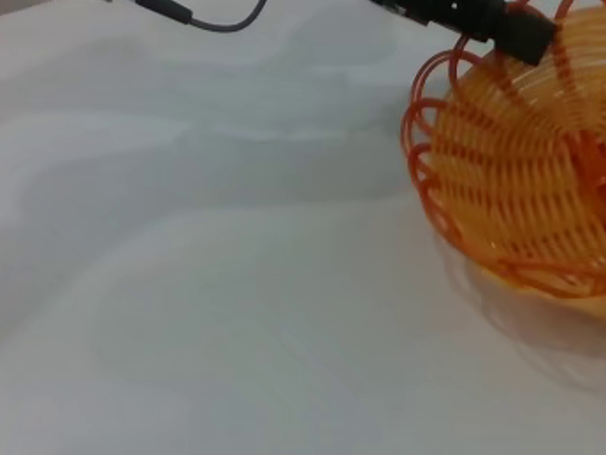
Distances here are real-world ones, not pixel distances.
[request] Judging from the image, how far is the spot at pixel column 6, row 387 from the spot at pixel column 137, row 253?
[reply] roughly 0.09 meters
[request] What's the camera's distance to the spot at pixel column 137, row 253?
[reply] It's 0.44 meters away.
[request] Quick one: depth of the spot at pixel column 67, row 236?
[reply] I'd estimate 0.47 meters.
